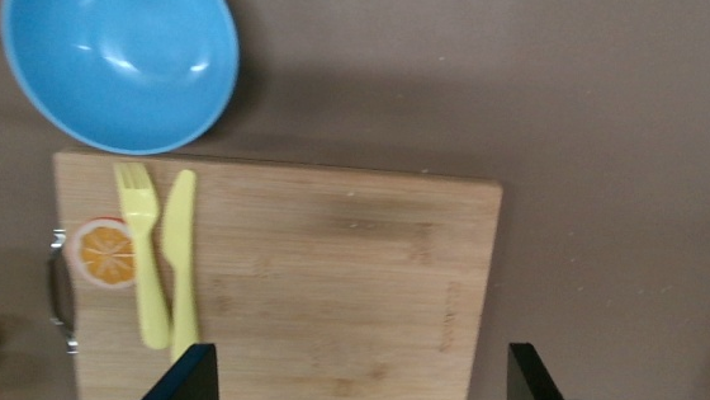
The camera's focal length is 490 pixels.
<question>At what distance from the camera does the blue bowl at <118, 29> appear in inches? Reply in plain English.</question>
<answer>The blue bowl at <118, 29> lies at roughly 12.8 in from the camera.</answer>
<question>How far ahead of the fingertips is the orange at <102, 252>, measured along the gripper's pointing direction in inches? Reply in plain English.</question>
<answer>The along-axis distance from the fingertips to the orange at <102, 252> works out to 8.0 in.</answer>
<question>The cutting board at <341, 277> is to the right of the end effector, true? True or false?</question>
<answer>False</answer>
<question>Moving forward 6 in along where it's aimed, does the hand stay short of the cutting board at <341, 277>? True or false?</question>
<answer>True</answer>
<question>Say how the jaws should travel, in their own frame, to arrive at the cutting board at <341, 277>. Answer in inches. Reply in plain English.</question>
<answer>In the gripper's frame, the offset from the fingertips to the cutting board at <341, 277> is 1.3 in left, 1.7 in down and 8.8 in forward.</answer>
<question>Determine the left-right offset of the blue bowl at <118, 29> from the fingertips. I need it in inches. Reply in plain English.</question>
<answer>The arm's lateral step to align the jaws with the blue bowl at <118, 29> is 6.8 in left.</answer>
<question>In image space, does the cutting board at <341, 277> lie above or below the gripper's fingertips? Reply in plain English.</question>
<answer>In the picture, the cutting board at <341, 277> is above the gripper's fingertips.</answer>
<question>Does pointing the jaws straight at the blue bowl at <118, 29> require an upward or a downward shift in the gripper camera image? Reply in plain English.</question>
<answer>For the jaws to point directly at the blue bowl at <118, 29>, the camera frame direction is up.</answer>
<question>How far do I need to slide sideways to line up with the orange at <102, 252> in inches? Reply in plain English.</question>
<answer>In the left-right direction, the orange at <102, 252> is displaced from the claw by 8.3 in left.</answer>
